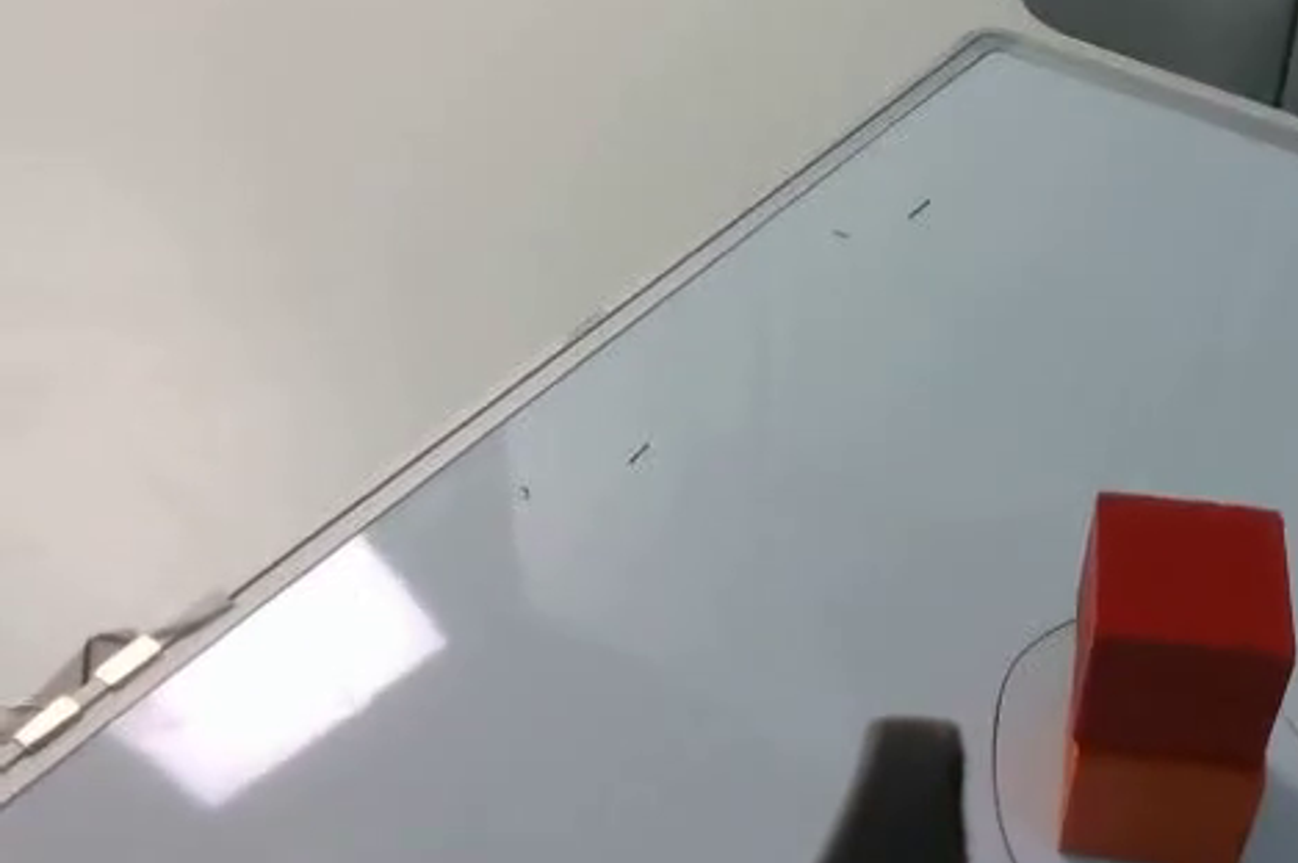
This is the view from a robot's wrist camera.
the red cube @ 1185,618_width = 5 cm
